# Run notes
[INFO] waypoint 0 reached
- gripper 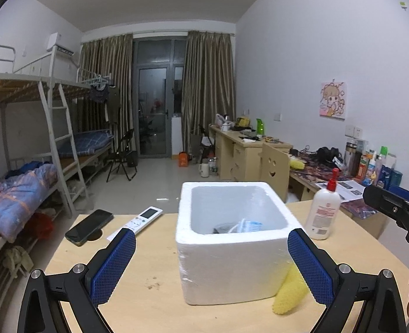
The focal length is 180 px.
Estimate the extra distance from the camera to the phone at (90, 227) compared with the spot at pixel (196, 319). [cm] Around 19.5 cm
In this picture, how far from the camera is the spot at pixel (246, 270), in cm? Around 21.5 cm
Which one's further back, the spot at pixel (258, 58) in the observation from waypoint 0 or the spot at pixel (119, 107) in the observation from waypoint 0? The spot at pixel (119, 107) in the observation from waypoint 0
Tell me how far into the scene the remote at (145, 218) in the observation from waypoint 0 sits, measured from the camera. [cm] Around 46.9 cm
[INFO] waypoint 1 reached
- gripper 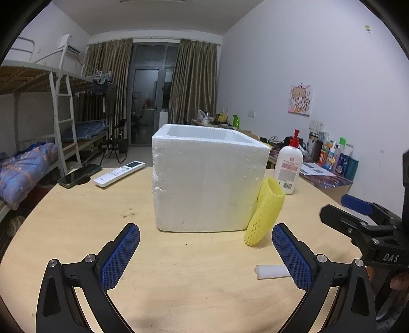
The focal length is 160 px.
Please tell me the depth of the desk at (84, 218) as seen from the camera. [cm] Around 24.1 cm
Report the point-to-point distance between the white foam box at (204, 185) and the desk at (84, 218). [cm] Around 25.4 cm
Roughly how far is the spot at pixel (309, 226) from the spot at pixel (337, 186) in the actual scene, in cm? Around 51.5 cm
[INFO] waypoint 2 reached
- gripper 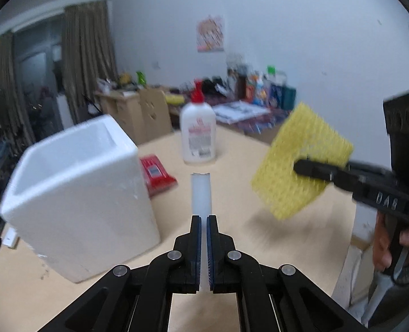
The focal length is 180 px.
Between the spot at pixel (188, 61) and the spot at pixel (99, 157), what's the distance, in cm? Around 159.2 cm
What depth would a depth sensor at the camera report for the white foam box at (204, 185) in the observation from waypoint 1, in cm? Around 22.6 cm
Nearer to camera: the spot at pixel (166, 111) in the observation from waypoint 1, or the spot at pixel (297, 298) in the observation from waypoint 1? The spot at pixel (297, 298) in the observation from waypoint 1
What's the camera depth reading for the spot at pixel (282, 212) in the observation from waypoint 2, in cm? Around 16.7 cm
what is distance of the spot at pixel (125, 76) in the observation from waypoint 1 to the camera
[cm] Around 263.0 cm
